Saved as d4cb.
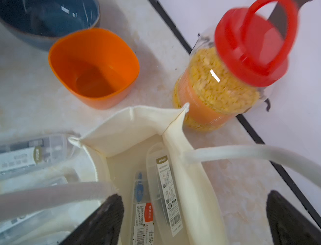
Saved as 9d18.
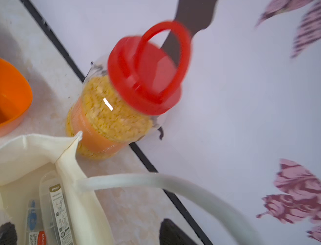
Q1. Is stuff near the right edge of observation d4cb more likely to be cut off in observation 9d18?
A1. no

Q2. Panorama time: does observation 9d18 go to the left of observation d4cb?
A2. no

